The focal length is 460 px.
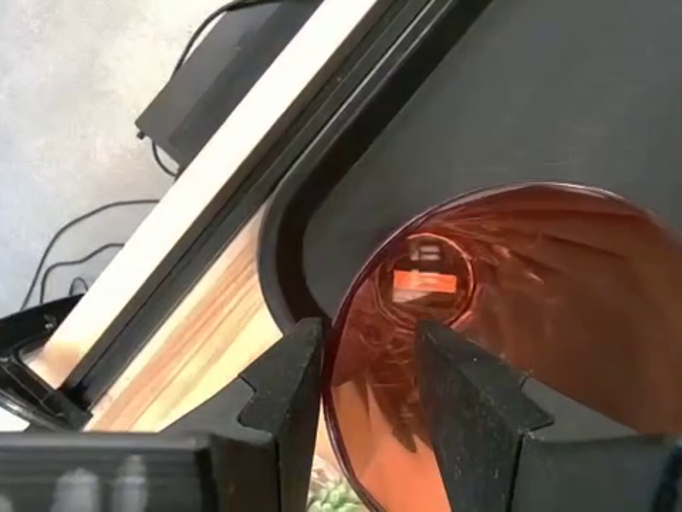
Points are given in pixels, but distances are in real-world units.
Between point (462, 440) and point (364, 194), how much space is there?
185mm

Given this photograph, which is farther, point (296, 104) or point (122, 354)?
point (122, 354)

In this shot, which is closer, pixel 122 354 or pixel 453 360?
pixel 453 360

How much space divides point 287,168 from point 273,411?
0.18 meters

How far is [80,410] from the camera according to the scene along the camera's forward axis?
245 millimetres

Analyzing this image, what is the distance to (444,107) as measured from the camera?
0.25 m

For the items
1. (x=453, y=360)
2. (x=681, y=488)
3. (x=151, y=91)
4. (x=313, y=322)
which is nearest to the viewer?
(x=681, y=488)

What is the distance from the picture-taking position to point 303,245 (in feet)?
0.83

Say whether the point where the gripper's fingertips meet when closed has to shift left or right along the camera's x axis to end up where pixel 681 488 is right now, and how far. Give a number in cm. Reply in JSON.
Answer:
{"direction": "right", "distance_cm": 2.0}

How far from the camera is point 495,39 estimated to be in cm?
24.5

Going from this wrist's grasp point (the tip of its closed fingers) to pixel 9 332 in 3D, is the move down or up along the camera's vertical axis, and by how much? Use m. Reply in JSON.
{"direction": "down", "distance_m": 0.024}

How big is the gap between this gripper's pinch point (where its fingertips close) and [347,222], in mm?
149

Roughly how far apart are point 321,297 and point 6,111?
123.0 centimetres

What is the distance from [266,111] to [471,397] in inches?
7.61

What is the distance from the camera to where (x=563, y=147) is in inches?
9.81

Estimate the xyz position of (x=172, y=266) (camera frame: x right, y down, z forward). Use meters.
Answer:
(-0.090, 0.006, 0.243)

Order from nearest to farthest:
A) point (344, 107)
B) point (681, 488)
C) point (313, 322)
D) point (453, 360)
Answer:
point (681, 488) → point (453, 360) → point (313, 322) → point (344, 107)

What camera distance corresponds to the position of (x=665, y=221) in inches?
9.92

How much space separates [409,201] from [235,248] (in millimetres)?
99

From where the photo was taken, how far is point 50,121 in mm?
1101

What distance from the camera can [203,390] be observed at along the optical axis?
26.0 centimetres

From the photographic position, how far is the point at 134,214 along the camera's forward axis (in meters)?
1.10

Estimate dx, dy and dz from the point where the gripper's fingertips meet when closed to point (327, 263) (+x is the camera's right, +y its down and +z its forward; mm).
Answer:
(-15, -16, 145)

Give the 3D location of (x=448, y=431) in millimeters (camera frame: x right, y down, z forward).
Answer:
(20, 33, 85)

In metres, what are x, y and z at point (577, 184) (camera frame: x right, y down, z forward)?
(0.127, -0.039, 0.250)

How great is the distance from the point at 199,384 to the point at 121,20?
113.1cm

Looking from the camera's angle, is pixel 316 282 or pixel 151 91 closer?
pixel 316 282
